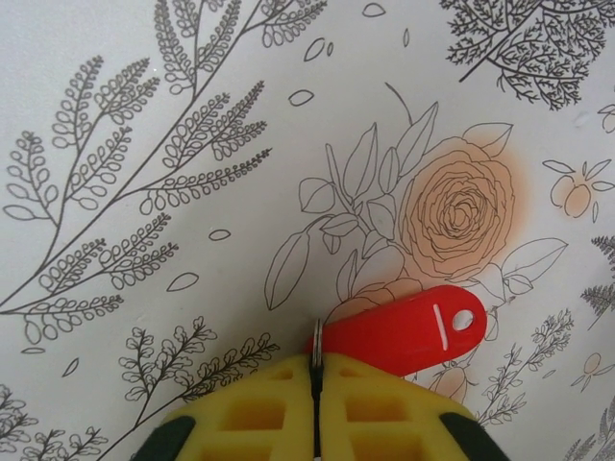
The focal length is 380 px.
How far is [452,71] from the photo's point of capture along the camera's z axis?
0.091 meters

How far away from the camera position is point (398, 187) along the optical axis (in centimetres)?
9.4

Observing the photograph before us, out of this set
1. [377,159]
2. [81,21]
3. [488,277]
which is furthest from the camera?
[488,277]

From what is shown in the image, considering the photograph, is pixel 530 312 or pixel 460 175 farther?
pixel 530 312

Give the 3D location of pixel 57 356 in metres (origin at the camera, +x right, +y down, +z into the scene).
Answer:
(-0.053, 0.027, 0.078)

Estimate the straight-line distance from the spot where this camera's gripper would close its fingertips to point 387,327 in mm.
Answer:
21

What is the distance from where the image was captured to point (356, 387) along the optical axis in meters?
0.072

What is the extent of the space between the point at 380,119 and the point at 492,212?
0.044 metres

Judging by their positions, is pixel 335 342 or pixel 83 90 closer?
pixel 83 90

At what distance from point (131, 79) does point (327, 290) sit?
0.206 feet

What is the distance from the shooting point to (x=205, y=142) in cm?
7.7

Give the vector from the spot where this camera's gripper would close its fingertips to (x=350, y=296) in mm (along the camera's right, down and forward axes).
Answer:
(9, -19, 4)

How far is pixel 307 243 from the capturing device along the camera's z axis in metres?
0.089

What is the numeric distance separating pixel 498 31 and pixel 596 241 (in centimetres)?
7.8

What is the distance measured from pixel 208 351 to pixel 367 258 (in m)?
0.045

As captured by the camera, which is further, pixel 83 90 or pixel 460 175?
pixel 460 175

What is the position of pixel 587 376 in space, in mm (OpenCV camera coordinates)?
(104, 55, 139)

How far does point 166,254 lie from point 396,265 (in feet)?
0.186

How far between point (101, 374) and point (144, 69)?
0.212 ft

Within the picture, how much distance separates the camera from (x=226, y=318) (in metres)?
0.088

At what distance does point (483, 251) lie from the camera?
0.108 meters

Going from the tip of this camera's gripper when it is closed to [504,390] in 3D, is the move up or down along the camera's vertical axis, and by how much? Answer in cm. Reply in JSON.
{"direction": "down", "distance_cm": 1.9}

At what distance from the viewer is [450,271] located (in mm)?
105

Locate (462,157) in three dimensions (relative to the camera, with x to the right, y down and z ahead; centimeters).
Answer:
(4.0, -1.9, 9.8)

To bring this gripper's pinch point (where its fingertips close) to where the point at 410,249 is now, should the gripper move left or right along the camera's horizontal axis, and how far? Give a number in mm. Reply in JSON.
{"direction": "right", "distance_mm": 25}

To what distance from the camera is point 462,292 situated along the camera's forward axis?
99 mm

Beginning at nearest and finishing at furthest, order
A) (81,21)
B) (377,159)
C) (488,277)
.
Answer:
(81,21) < (377,159) < (488,277)
